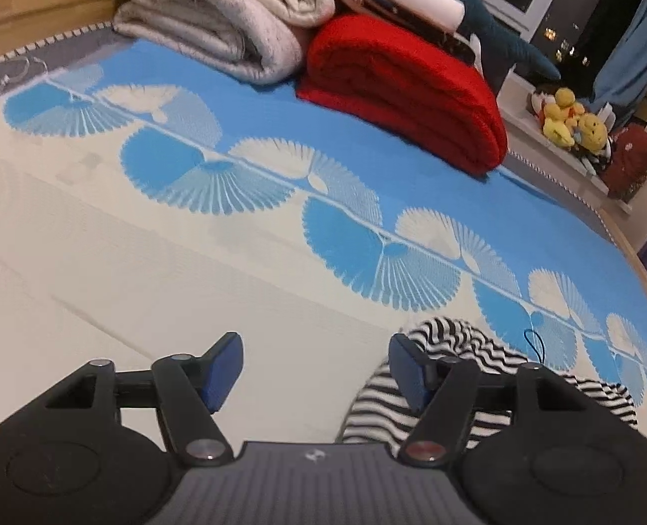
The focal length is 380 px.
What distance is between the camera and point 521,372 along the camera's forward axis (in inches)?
3.40

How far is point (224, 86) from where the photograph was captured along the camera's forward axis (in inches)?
29.76

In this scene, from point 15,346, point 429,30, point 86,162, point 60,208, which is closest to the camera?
point 15,346

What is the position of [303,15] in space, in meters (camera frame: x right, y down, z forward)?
(-0.047, -0.599, 0.759)

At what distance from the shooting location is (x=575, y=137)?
129.7 cm

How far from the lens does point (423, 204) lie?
717mm

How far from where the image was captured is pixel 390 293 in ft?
1.618

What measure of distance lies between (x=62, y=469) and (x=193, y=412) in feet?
0.104

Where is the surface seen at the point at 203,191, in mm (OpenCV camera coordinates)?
(-166, -98, 490)

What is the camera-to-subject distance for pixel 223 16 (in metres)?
0.730

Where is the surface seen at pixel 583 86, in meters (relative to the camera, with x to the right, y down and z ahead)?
(1.568, -1.032, 1.639)

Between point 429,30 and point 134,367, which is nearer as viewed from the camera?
point 134,367

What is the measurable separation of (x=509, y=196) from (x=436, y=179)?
312mm

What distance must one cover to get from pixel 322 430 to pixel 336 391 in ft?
0.155

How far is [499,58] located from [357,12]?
448 mm

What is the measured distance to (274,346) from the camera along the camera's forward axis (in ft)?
1.206

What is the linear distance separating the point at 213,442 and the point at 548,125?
165.9 centimetres

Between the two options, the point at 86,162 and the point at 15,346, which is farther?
the point at 86,162

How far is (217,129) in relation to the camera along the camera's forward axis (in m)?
0.616

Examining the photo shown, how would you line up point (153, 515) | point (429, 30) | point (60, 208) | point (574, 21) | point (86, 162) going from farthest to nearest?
1. point (574, 21)
2. point (429, 30)
3. point (86, 162)
4. point (60, 208)
5. point (153, 515)

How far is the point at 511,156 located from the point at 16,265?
4.928 ft

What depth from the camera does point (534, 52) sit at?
0.814 m

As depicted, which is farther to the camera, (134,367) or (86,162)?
(86,162)
